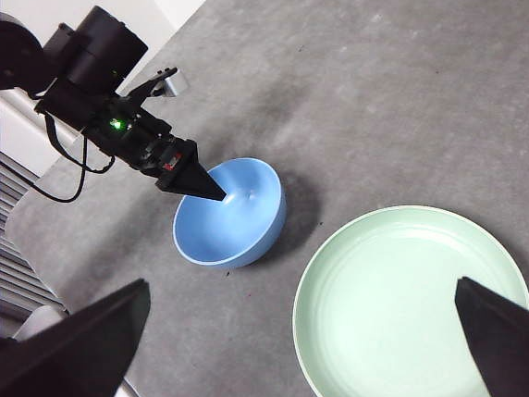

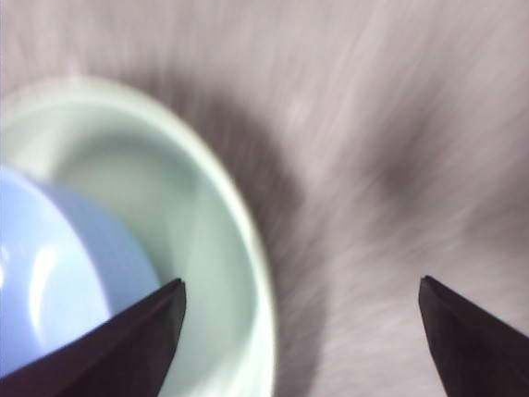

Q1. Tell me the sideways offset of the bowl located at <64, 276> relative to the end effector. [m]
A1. left: 0.114

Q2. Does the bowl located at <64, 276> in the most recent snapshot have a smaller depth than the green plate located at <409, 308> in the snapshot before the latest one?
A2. Yes

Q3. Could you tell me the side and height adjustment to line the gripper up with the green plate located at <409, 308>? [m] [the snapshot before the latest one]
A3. right: 0.096; down: 0.161

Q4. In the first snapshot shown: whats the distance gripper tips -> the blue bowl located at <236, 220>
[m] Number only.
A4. 0.382

